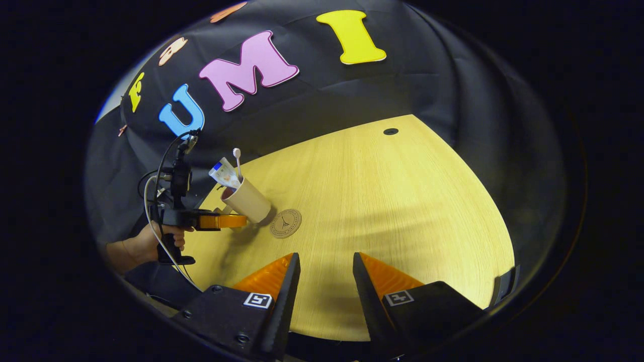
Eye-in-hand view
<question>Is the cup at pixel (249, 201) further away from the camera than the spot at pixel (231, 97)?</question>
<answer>No</answer>
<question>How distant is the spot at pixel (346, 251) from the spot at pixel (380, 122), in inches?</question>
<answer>21.2in</answer>
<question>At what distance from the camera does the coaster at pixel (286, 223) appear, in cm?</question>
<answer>36.7cm</answer>
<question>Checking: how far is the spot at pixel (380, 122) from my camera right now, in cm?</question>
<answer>55.6cm</answer>
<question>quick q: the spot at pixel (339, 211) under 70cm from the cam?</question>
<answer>Yes</answer>
